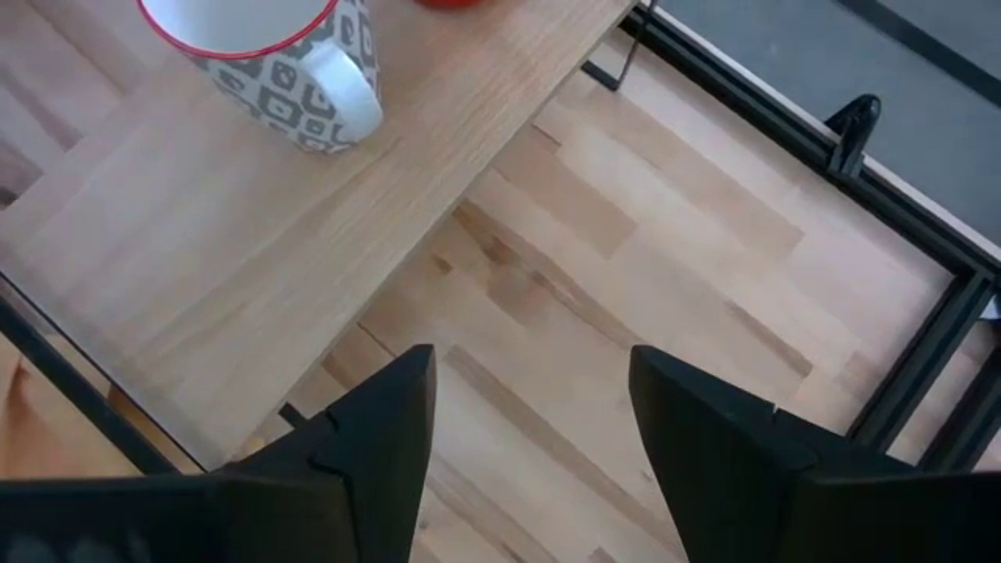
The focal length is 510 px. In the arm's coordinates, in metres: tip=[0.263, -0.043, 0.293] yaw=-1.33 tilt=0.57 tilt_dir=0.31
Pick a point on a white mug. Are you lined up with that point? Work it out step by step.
White mug: at (274, 64)
Spot straight below the gripper: (531, 384)
Gap right in the picture ≈ -0.102 m
Gap up in the picture ≈ 0.120 m
Picture right, in the arm's axes = (cos(yaw), sin(yaw)) = (cos(-1.33), sin(-1.33)) = (0.238, -0.971)
Picture up, in the arm's axes = (-sin(yaw), cos(yaw)) = (0.971, 0.238)
Move = gap right × picture right + gap up × picture up = -0.102 × (0.238, -0.971) + 0.120 × (0.971, 0.238) = (0.092, 0.128) m
Goal = tip + move = (0.263, -0.043) + (0.092, 0.128) = (0.355, 0.085) m
Length of the move = √(0.092² + 0.128²) = 0.158 m
Lined up (within 0.02 m)? 0.158 ≥ 0.02, so no
